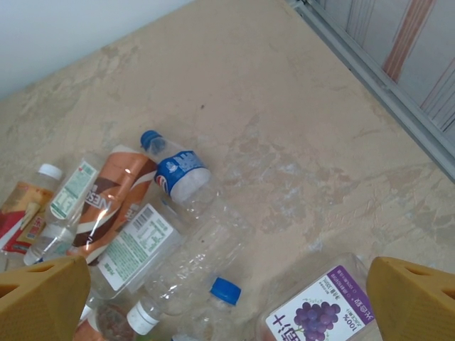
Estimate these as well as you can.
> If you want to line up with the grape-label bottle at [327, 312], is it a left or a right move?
right
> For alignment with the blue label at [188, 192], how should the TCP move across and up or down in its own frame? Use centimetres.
4.9 centimetres to the left and 10.5 centimetres down
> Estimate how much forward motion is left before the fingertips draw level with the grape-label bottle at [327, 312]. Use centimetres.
about 10.4 centimetres
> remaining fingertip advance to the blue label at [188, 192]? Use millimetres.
about 220 millimetres
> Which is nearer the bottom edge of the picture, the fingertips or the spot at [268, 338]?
the spot at [268, 338]
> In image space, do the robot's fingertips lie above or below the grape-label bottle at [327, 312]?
above
